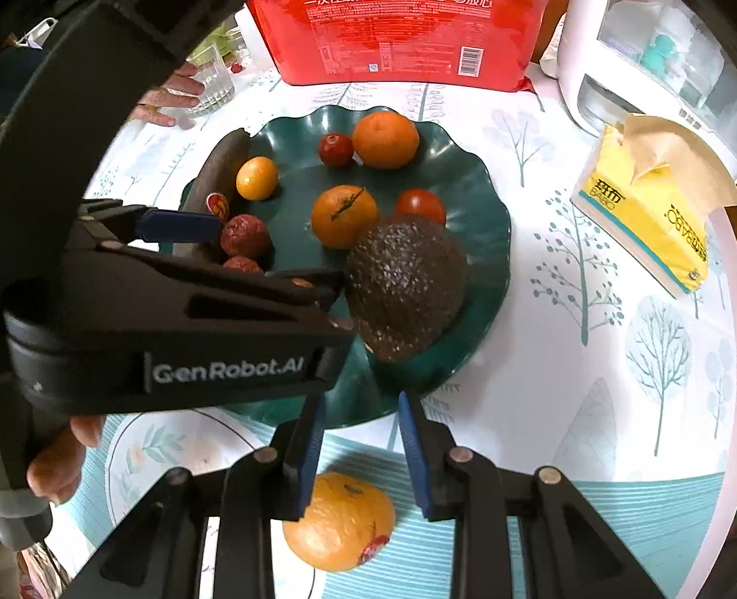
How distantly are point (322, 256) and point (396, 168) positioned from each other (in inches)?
3.32

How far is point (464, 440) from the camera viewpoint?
0.150 metres

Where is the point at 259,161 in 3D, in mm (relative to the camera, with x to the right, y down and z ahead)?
(-79, -102, 195)

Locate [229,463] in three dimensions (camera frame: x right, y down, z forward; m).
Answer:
(-0.088, 0.102, 0.154)

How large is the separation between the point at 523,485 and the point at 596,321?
0.507 ft

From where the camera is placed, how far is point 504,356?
16.4cm

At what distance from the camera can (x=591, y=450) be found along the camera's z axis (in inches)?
5.33

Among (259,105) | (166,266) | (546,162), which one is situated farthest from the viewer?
(259,105)

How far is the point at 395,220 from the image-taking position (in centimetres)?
13.4

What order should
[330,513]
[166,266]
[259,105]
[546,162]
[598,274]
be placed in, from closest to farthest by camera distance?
[166,266] < [330,513] < [598,274] < [546,162] < [259,105]

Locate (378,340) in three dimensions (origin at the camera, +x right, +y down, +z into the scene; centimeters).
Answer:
(0.4, 1.8, 13.1)

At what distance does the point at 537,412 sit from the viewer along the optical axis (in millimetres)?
150

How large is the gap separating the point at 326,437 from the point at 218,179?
0.187 metres

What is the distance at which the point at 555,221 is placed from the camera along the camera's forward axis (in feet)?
0.632

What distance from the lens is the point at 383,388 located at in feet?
0.483

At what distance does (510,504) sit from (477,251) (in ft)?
0.459

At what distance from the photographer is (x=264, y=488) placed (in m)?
0.063

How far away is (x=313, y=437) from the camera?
0.089 meters

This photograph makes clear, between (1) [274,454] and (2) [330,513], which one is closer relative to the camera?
(1) [274,454]

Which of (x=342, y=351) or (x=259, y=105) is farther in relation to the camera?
(x=259, y=105)

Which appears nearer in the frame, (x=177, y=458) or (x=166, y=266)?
(x=166, y=266)

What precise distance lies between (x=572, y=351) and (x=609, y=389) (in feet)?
0.138

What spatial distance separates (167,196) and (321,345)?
0.280m
